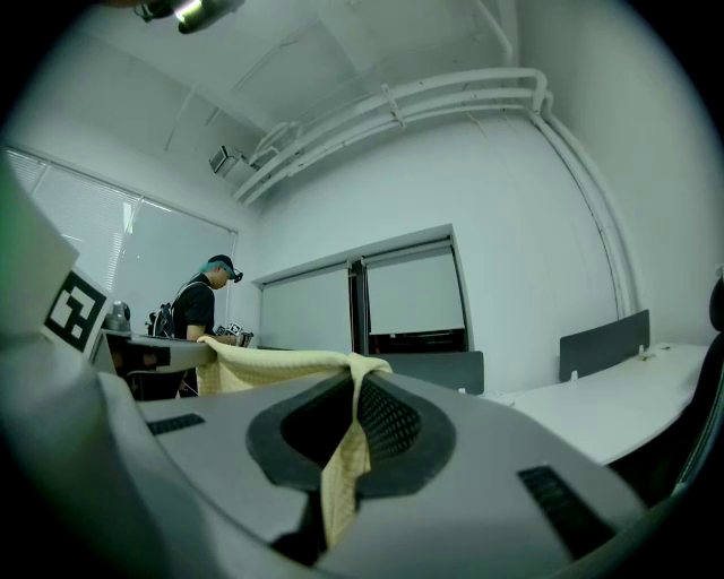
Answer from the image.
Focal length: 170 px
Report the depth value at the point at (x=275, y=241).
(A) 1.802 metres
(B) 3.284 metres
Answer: (A) 1.802 metres
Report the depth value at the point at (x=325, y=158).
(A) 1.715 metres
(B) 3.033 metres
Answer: (A) 1.715 metres
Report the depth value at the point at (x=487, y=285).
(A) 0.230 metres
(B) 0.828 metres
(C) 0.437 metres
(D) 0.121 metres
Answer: (B) 0.828 metres
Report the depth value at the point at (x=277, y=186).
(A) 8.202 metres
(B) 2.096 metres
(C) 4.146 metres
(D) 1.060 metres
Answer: (B) 2.096 metres
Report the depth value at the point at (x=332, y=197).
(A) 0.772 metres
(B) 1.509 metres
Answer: (B) 1.509 metres
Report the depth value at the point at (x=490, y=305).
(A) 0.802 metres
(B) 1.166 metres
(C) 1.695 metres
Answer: (A) 0.802 metres
